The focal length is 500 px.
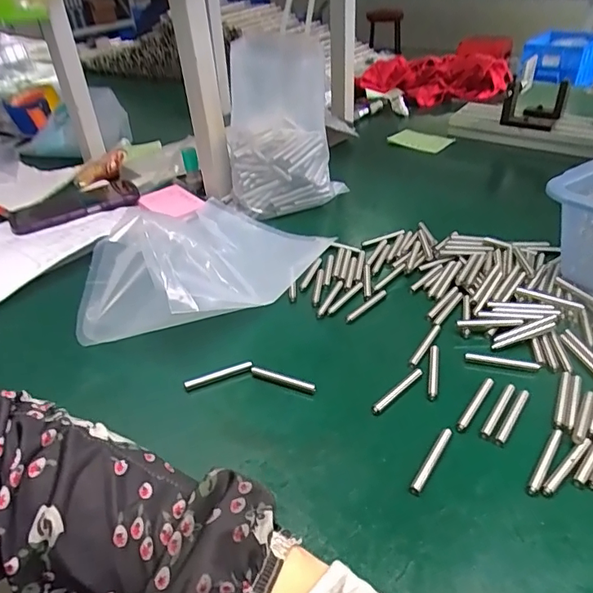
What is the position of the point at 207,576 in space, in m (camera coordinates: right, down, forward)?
(-0.038, 0.121, 0.217)

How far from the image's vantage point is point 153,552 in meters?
0.228

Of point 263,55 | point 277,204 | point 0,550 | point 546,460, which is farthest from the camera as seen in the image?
point 277,204

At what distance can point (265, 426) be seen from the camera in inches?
15.11

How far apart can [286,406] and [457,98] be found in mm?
923

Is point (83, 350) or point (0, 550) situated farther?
point (83, 350)

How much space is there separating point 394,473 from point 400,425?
0.042 m

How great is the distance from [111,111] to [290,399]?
710mm

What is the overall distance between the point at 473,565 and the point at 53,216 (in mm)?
646

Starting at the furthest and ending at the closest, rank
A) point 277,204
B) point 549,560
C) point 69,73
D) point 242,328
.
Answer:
point 69,73 → point 277,204 → point 242,328 → point 549,560

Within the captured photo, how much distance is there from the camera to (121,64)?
1.545 metres

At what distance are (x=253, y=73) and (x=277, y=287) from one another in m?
0.274

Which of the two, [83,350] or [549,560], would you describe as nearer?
[549,560]

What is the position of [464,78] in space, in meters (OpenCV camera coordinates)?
(0.361, -0.468, 1.080)

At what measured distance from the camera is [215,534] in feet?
0.753

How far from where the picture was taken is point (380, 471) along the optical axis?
0.351 m

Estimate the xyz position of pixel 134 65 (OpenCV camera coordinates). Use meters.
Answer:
(-0.484, -0.689, 1.500)

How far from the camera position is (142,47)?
144.3cm

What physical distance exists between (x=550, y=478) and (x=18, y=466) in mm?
316

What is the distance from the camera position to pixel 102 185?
788 mm

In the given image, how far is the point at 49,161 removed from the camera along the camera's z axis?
0.908 m

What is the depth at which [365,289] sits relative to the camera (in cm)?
52.5

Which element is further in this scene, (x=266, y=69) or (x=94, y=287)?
(x=266, y=69)
